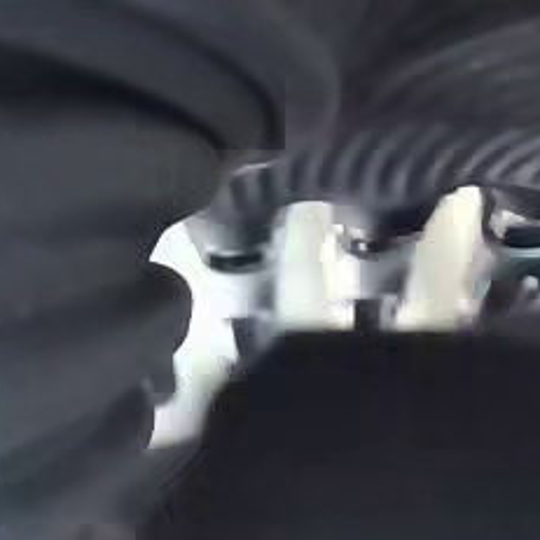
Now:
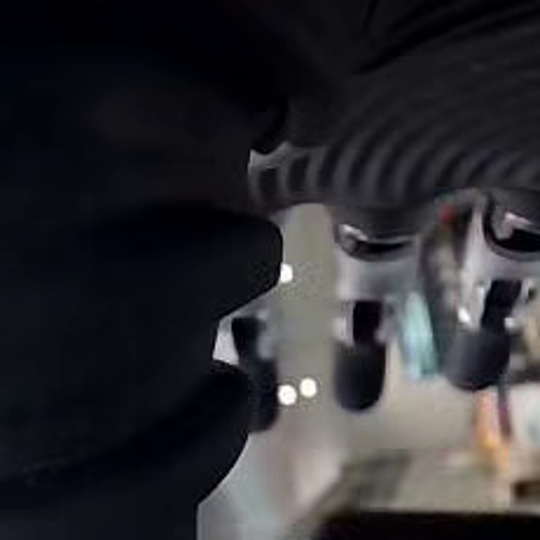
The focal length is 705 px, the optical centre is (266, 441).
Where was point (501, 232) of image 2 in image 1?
on the gripper
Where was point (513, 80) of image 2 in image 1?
on the gripper
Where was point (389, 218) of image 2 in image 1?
on the gripper
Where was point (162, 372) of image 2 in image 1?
on the gripper
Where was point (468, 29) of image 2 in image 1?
on the gripper
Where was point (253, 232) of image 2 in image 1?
on the gripper
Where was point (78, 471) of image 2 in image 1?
on the gripper
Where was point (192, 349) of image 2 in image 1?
on the gripper
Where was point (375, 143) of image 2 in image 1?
on the gripper
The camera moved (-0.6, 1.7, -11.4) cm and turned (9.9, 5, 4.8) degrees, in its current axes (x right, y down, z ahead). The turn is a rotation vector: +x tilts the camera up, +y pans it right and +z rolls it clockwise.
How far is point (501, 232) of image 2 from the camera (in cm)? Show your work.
Same point in image 1: it moves with the camera, so can't triangulate
Depth by eye ≈ 14.4 cm
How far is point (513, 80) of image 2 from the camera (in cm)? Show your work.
Same point in image 1: it moves with the camera, so can't triangulate
Depth by eye ≈ 7.1 cm
